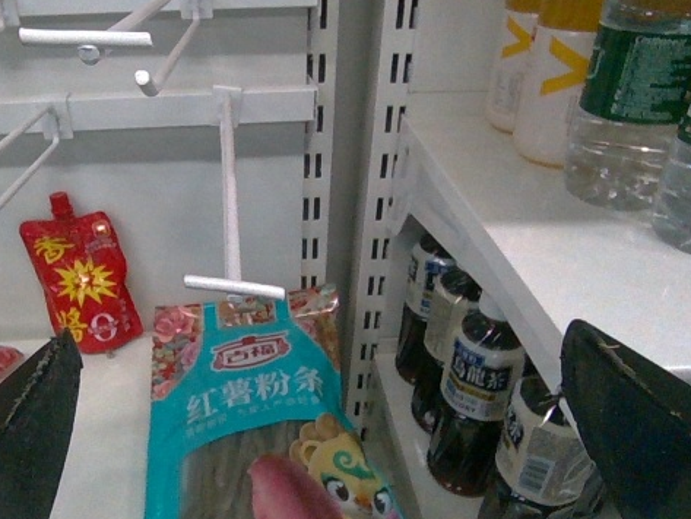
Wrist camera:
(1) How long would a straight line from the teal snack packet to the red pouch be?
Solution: 0.256 metres or so.
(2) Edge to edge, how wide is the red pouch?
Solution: Something like 0.091 metres.
